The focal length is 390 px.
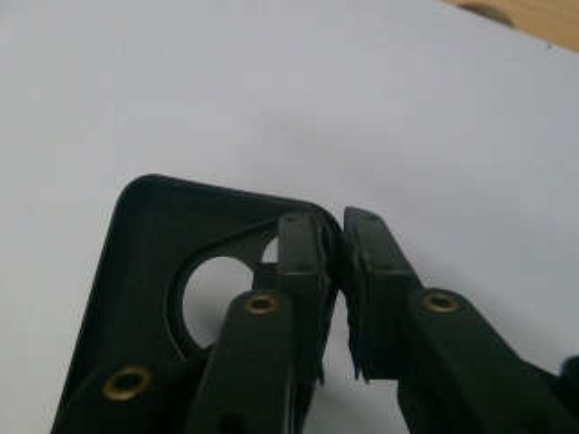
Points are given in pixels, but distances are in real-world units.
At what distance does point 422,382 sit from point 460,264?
119 millimetres

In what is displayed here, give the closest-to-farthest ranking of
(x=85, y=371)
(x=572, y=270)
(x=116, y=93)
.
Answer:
(x=85, y=371), (x=572, y=270), (x=116, y=93)

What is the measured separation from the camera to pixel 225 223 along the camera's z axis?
103mm

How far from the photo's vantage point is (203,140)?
0.213 metres

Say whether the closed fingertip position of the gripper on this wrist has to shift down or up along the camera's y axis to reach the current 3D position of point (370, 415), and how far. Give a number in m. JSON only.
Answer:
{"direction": "down", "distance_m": 0.069}

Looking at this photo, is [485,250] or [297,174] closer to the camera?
[485,250]

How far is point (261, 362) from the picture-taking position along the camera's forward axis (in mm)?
53

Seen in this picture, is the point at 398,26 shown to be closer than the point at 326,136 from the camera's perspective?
No

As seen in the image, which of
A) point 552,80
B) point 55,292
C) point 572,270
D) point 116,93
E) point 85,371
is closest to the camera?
point 85,371

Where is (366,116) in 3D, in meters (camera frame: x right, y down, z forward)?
(0.041, -0.054, 0.209)

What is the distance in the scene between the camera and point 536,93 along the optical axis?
0.670ft

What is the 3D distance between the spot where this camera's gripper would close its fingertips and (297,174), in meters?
0.090

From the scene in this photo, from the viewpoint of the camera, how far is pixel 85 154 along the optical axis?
21.8 centimetres

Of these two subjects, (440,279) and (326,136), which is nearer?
(440,279)

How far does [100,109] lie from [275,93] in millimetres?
104

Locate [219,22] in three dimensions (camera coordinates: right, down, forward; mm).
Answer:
(-45, -126, 254)

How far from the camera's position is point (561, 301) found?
158mm

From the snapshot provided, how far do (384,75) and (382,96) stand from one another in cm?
1.6

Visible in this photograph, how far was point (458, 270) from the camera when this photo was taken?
6.62 inches

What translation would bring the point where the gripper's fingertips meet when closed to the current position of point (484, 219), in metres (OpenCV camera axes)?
(0.078, -0.005, 0.064)

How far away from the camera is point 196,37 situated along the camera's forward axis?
250mm

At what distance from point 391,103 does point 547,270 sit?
11.0 cm

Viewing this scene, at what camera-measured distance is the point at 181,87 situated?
232 mm

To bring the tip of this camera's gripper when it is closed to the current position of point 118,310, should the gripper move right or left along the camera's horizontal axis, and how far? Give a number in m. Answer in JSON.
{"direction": "left", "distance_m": 0.055}

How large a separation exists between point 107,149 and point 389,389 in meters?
0.186

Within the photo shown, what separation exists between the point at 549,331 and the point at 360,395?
0.258ft

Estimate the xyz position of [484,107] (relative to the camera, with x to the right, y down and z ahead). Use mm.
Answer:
(102, -57, 204)
